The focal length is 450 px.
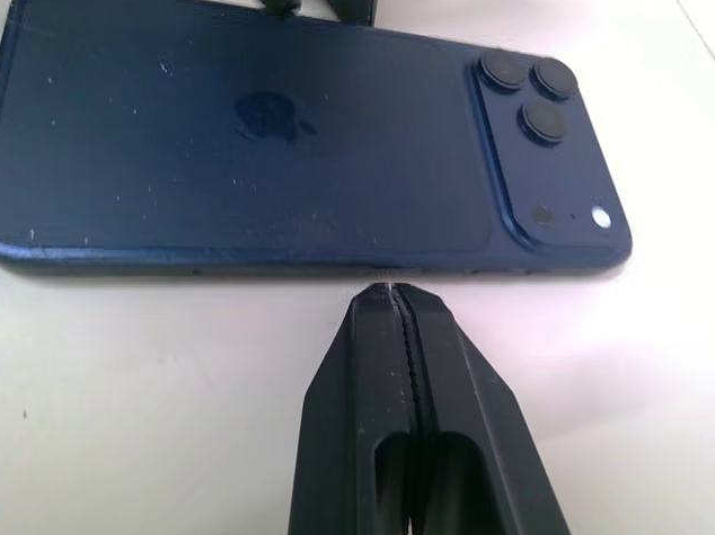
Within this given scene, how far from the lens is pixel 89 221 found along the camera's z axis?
0.087 m

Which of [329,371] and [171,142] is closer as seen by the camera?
[329,371]

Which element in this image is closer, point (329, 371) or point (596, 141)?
point (329, 371)

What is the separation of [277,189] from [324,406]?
0.055m

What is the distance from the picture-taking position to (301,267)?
9.6 centimetres

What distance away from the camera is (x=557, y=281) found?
0.128 m

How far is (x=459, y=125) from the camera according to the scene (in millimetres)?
128

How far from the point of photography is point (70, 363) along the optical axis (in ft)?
0.294

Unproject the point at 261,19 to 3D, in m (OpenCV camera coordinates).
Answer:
(-0.027, -0.070, 0.125)

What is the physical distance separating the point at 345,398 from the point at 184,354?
1.88 inches

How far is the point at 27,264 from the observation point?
0.275 ft

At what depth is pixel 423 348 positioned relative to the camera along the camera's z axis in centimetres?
6.8

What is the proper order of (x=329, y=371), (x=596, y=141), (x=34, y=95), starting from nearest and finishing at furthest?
(x=329, y=371) → (x=34, y=95) → (x=596, y=141)

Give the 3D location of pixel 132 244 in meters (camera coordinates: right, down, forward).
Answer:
(-0.045, -0.004, 0.087)

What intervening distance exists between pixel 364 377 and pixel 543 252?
7.7 centimetres

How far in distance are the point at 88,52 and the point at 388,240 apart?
83 mm

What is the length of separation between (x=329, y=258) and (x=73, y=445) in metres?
0.063

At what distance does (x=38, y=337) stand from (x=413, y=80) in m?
0.114

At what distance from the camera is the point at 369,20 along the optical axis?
143 millimetres

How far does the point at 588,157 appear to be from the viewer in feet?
0.449

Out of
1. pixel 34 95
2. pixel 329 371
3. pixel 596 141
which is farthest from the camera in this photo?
pixel 596 141

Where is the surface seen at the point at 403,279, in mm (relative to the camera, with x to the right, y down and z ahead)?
(11, 3, 107)
